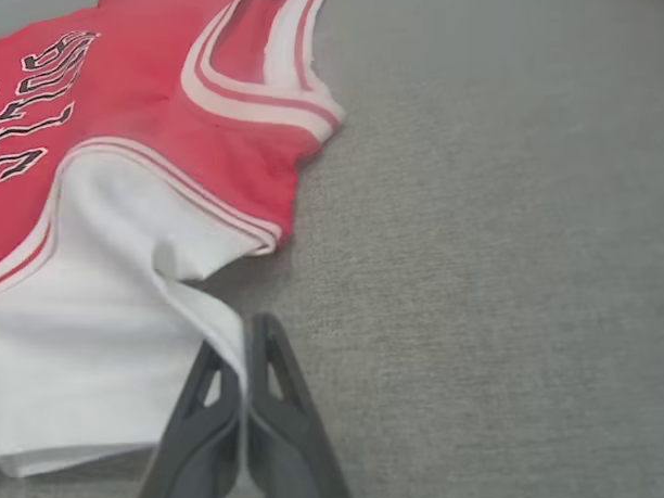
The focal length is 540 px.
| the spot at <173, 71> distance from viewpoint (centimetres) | 24.8 |
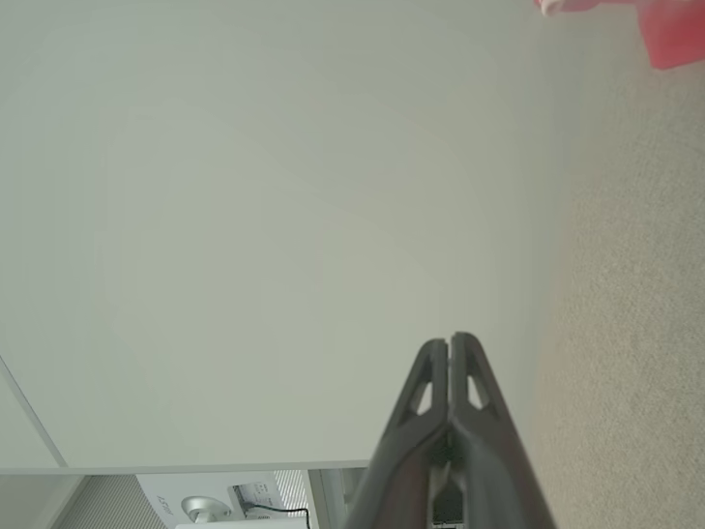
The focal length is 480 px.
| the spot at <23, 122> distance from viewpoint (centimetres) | 59.6 |
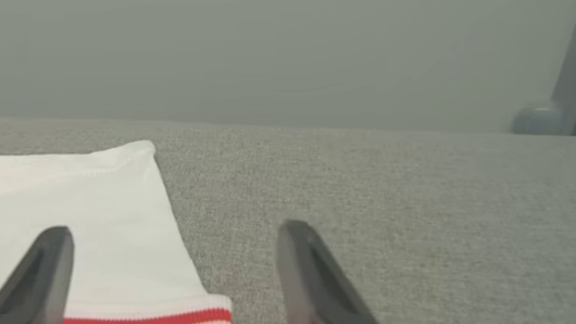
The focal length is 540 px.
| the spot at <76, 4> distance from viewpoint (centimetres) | 48.9 |
